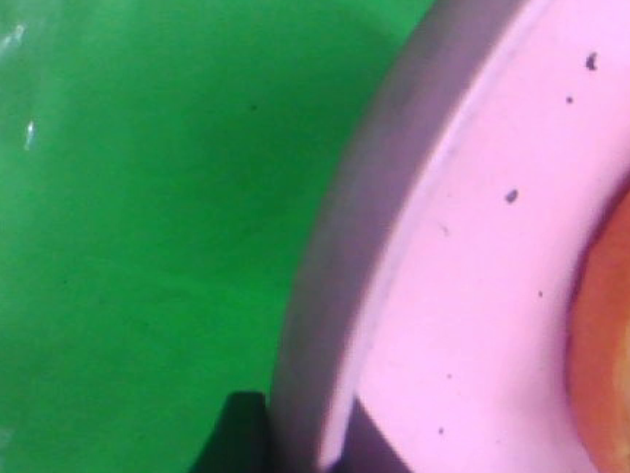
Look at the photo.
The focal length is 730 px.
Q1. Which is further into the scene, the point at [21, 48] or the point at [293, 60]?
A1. The point at [293, 60]

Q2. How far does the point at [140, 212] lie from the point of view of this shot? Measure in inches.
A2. 9.4 in

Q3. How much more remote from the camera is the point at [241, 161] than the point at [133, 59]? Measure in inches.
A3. 1.5 in

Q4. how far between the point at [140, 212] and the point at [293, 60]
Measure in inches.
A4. 3.1 in

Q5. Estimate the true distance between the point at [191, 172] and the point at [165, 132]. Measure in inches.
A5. 0.7 in

